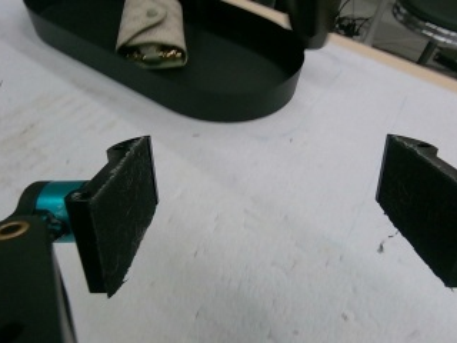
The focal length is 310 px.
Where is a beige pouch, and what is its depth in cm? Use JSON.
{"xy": [150, 45], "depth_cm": 27.4}
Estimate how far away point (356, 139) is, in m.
0.26
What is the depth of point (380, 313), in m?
0.17
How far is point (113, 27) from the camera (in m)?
0.33
